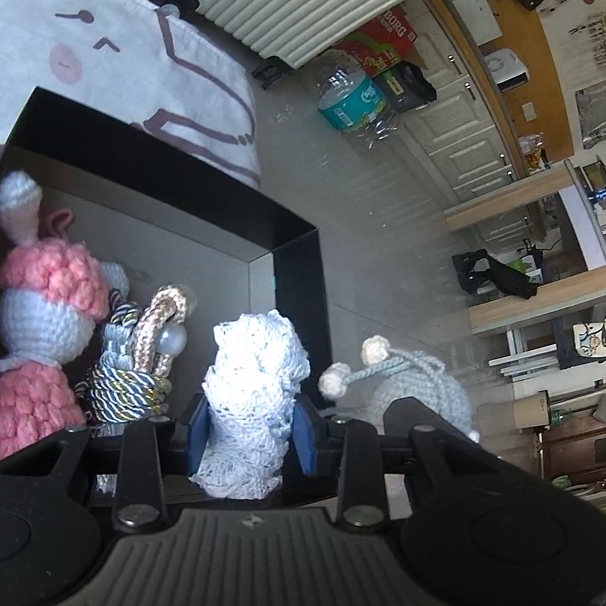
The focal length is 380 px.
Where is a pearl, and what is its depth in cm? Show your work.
Position in the image: (170, 342)
Edges: (167, 354), (177, 323)
Apparent span = sqrt((177 - 167)**2 + (354 - 323)**2) = 33 px
Real span ~ 1.5 cm
Distance from the camera = focal length * real span / apparent span = 380 * 1.5 / 33 = 17.3 cm
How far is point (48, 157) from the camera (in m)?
0.17
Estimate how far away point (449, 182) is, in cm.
173.2
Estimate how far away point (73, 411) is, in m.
0.14
